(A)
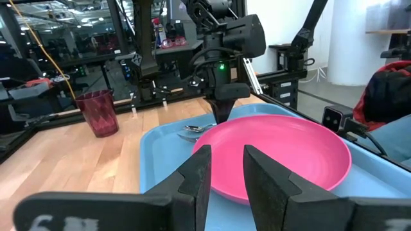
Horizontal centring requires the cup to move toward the right.
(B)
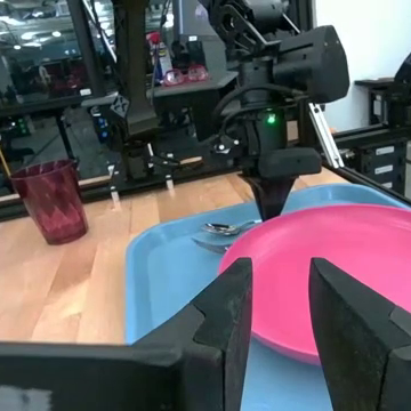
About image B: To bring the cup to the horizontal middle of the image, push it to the right.
